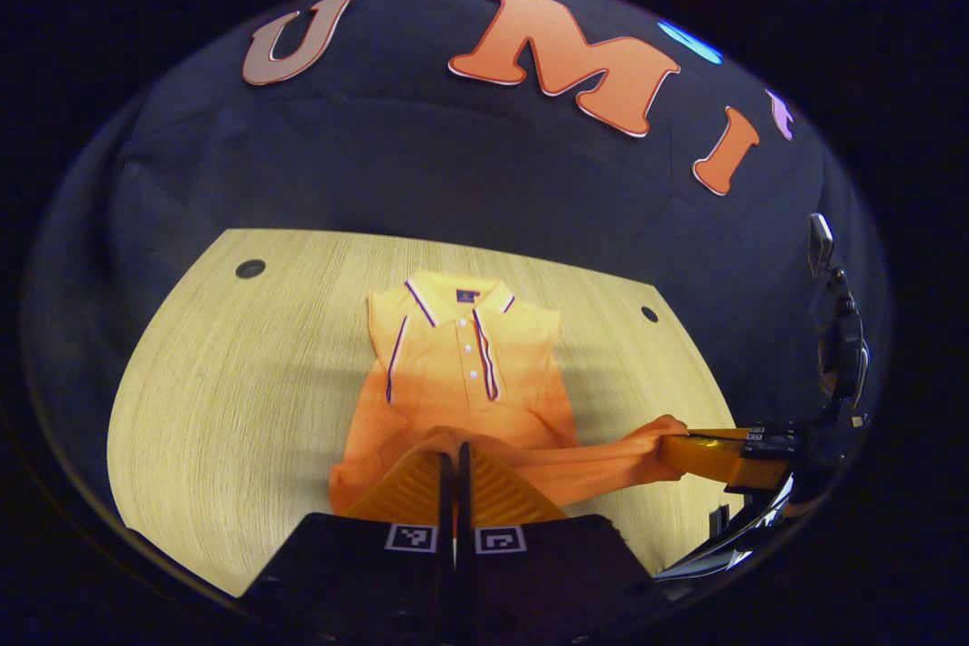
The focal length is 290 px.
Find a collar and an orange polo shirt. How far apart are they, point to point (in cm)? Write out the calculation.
Collar: at (434, 287), depth ≈ 47.4 cm
Orange polo shirt: at (462, 378), depth ≈ 36.7 cm
Difference in the image plane ≈ 15.5 cm
Depth difference = 47.4 − 36.7 = 10.7 cm
Total distance = √(difference in the image plane² + depth difference²) = √(15.5² + 10.7²) = 18.8 cm
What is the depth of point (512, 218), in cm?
51.2
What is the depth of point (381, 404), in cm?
31.1
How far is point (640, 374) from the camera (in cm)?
45.1
